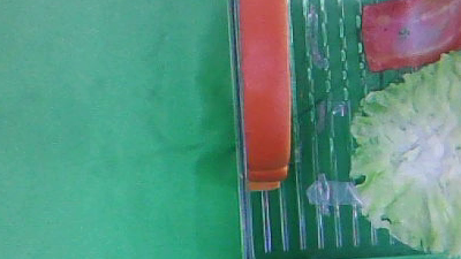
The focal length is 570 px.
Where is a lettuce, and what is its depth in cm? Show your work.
Pixel: (435, 161)
Edge pixels: (434, 63), (434, 252)
Size in the image = 252 - 63 = 189 px
Actual size ≈ 11.1 cm
Distance = focal length × actual size / size in the image = 570 × 11.1 / 189 = 33.5 cm
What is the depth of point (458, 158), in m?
0.324
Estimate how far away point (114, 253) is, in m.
0.337
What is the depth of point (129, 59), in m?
0.343
